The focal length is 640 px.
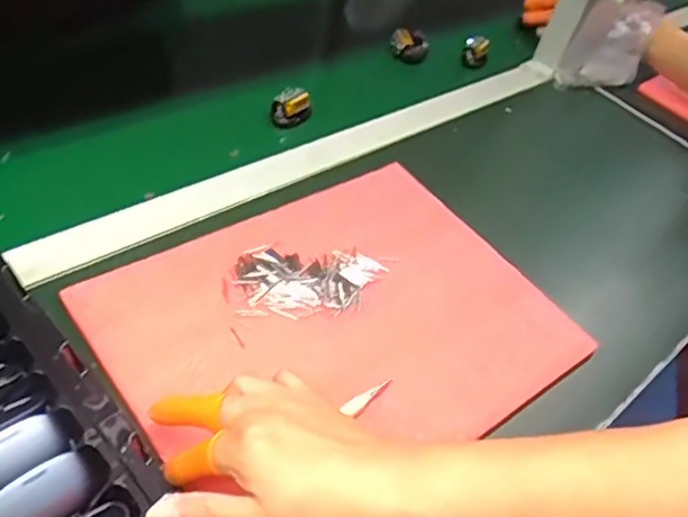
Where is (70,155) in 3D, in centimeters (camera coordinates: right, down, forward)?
(-43.2, -16.2, 101.1)

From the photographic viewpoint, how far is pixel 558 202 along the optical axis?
1081mm

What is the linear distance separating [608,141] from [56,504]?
2.801 ft

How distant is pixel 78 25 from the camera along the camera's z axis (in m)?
0.883

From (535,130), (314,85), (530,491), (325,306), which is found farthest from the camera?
(314,85)

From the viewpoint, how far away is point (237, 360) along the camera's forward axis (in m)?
0.463

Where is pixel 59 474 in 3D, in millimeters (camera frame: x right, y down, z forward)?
(-160, 121, 359)

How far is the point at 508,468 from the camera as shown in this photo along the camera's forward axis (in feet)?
1.092

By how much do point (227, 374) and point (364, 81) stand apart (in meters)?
0.771

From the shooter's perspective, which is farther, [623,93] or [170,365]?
[623,93]

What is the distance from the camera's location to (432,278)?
55.7cm

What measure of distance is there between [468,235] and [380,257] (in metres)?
0.095

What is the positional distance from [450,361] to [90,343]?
10.64 inches

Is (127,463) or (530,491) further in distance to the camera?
(127,463)

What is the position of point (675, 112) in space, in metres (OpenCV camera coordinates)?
(0.460, -0.202, 0.890)

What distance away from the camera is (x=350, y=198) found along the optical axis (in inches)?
23.30

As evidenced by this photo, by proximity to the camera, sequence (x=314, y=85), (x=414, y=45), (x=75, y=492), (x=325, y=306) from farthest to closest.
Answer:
(x=314, y=85) > (x=414, y=45) > (x=325, y=306) > (x=75, y=492)

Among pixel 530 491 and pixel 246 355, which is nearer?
pixel 530 491

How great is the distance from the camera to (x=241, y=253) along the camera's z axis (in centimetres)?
53.5

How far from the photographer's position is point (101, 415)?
37.5 centimetres

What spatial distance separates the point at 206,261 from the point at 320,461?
0.237m

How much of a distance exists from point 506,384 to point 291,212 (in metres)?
0.235

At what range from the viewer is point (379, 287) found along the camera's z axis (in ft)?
1.774
